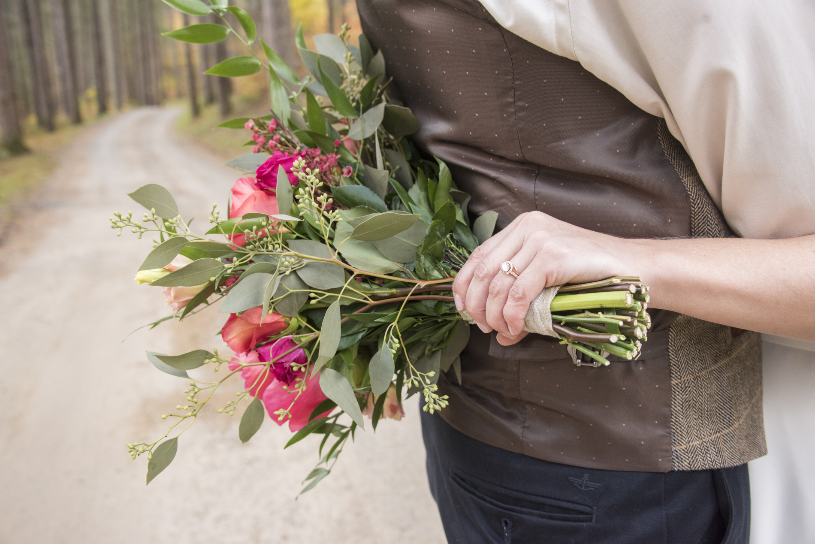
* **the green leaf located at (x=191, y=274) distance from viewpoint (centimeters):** 38.5
